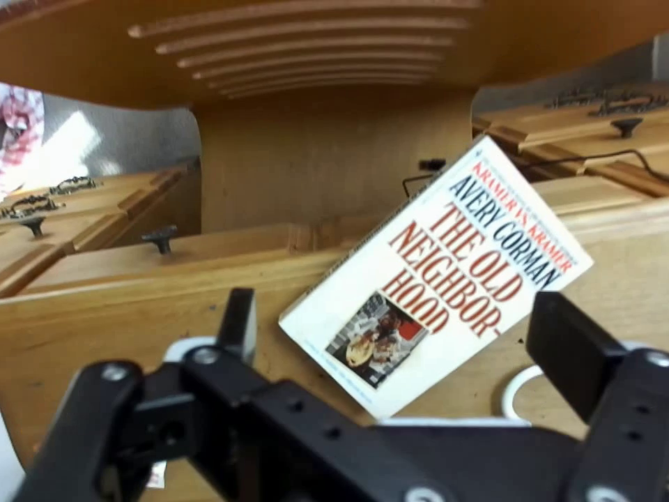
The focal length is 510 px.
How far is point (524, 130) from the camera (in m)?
0.71
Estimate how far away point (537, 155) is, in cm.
60.3
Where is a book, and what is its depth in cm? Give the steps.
Location: (433, 286)
Edges: (332, 377), (540, 197)
Apparent span = sqrt((540 - 332)^2 + (377 - 197)^2) = 275 px
Real span: about 17.9 cm
Distance = focal length * real span / apparent span = 510 * 17.9 / 275 = 33.2 cm
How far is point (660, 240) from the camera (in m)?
0.34
